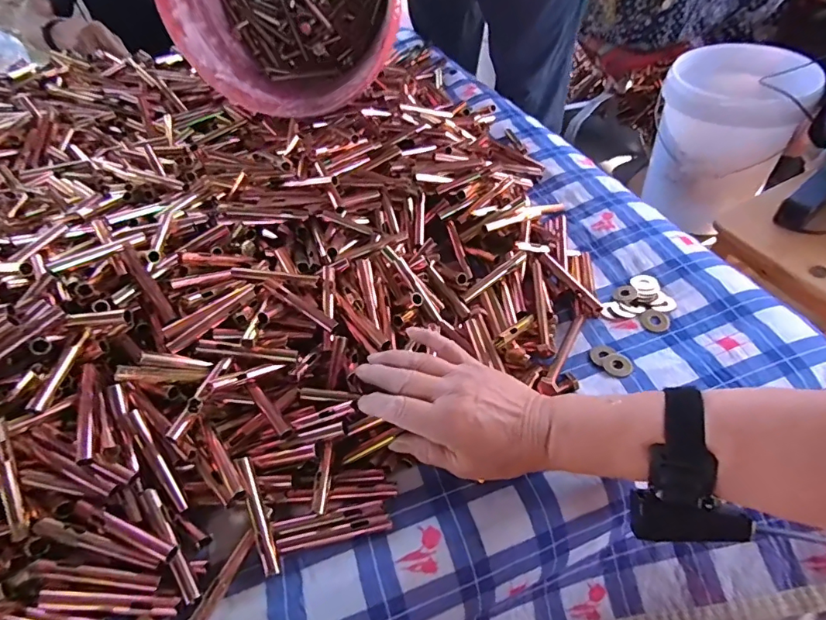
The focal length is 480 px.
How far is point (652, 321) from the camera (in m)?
0.467
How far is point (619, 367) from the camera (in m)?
0.434
